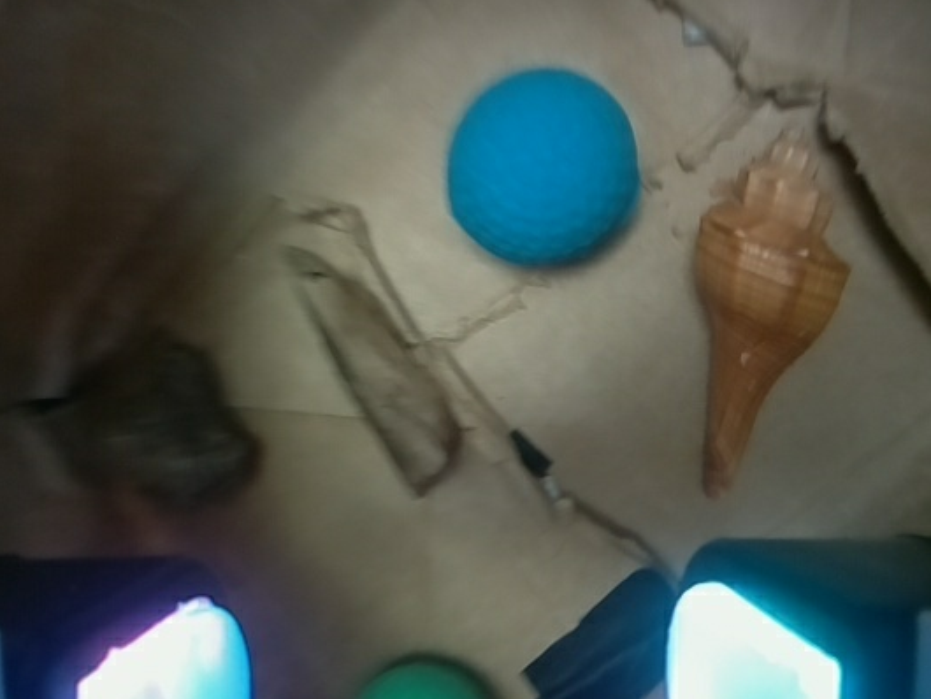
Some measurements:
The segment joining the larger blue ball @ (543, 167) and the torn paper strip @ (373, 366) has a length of 55 mm.
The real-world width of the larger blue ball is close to 39 mm.
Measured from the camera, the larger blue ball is 112 mm away.
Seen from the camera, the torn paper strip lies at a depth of 130 mm.
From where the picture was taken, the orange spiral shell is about 117 mm away.
